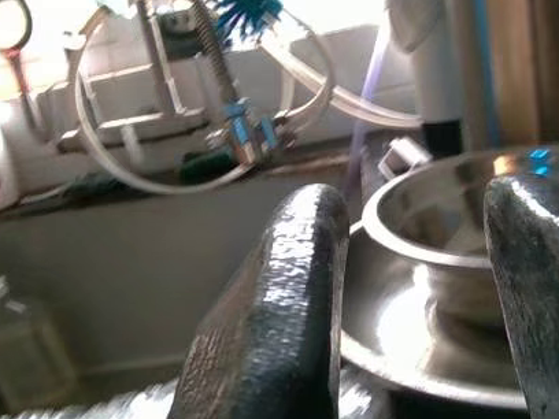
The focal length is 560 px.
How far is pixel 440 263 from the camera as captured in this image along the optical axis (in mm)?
194

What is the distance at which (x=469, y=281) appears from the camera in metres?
0.208

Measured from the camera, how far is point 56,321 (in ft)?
2.200

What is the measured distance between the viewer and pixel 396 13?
1.393 ft

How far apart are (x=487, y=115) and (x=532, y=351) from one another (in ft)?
1.018

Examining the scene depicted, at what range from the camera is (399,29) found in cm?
43.0

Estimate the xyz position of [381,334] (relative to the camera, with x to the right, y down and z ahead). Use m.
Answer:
(0.043, 0.053, 0.229)

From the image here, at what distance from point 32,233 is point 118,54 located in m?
0.231

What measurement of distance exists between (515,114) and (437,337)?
0.625 feet

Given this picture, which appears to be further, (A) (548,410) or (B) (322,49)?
(B) (322,49)

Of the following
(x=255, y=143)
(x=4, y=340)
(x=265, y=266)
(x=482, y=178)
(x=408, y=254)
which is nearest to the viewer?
(x=265, y=266)

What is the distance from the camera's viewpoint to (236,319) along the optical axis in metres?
0.063

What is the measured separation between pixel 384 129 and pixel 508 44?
0.212 meters

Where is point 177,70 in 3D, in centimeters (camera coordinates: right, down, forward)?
(-11.3, -15.5, 60.4)

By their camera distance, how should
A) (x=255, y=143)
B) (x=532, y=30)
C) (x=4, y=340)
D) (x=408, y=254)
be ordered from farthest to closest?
(x=4, y=340) > (x=255, y=143) > (x=532, y=30) > (x=408, y=254)

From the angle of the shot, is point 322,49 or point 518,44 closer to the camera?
point 518,44

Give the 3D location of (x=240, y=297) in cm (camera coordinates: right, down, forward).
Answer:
(-0.5, 1.1, 6.6)

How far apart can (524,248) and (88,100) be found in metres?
0.599

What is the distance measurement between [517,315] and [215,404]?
0.168 feet

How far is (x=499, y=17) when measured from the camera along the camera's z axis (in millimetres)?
330

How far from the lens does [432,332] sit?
23.0cm

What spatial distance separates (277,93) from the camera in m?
0.602

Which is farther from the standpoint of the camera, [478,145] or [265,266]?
[478,145]
